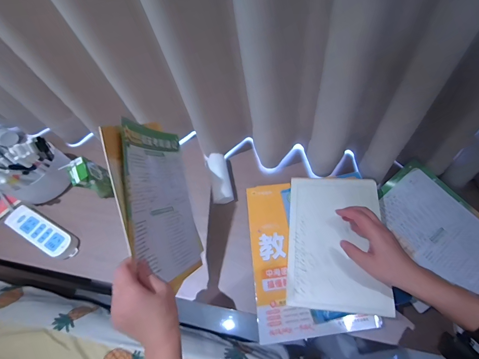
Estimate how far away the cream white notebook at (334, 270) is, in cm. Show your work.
Endpoints: (342, 178), (343, 312)
Real size: about 26.4 cm
Size in the image = sqrt((343 - 342)^2 + (312 - 178)^2) = 134 px
Focal length: about 260 px
Depth = focal length * real size / size in the image = 260 * 26.4 / 134 = 51.2 cm
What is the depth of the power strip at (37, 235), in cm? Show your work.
Endpoints: (10, 212), (75, 255)
Real size: about 18.2 cm
Size in the image = sqrt((75 - 10)^2 + (255 - 212)^2) = 78 px
Depth = focal length * real size / size in the image = 260 * 18.2 / 78 = 60.7 cm
